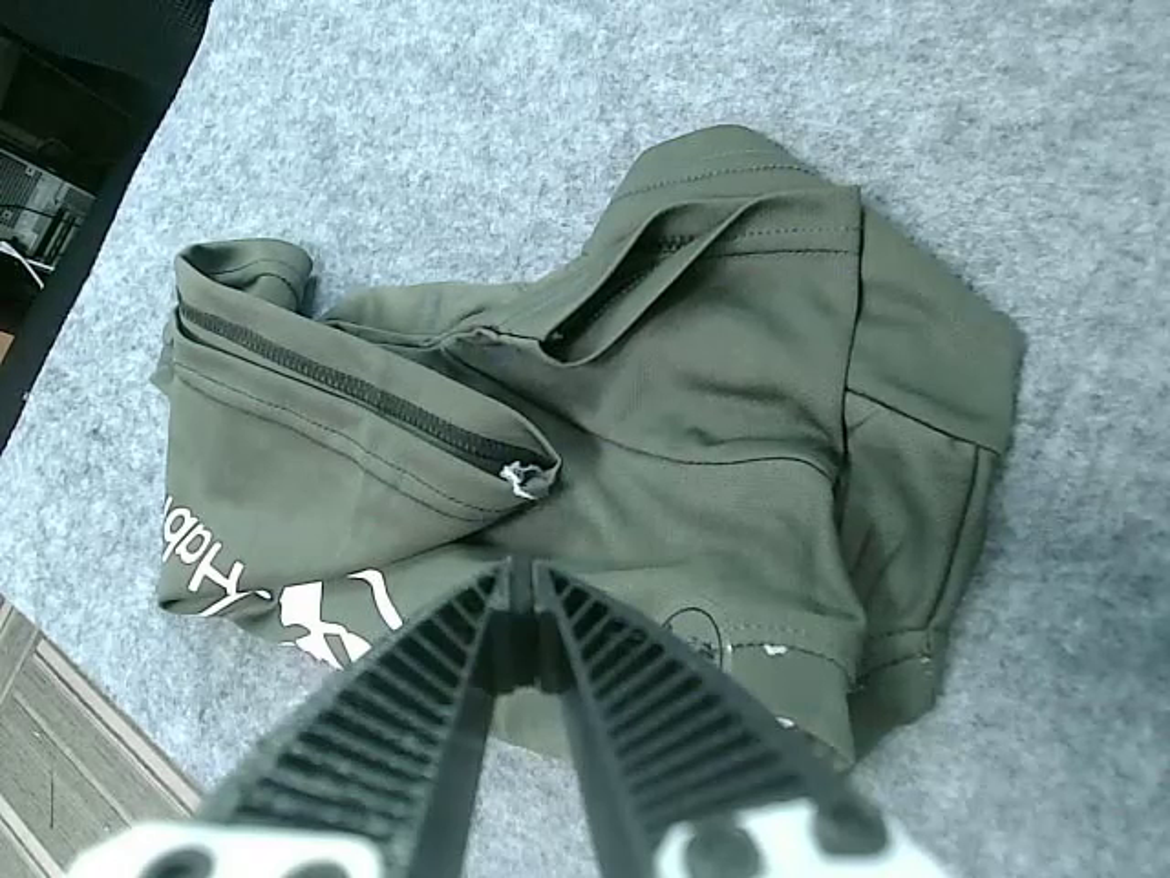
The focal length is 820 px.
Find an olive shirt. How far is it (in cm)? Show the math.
Position in the image: (741, 416)
Endpoints: (168, 327), (989, 482)
Span in the image = √((989 − 168)² + (482 − 327)²) = 836 px
True span ≈ 26.1 cm
Depth = focal length × true span / span in the image = 820 × 26.1 / 836 = 25.6 cm
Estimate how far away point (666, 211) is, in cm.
24.4
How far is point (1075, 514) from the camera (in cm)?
20.7
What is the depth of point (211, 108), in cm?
35.9
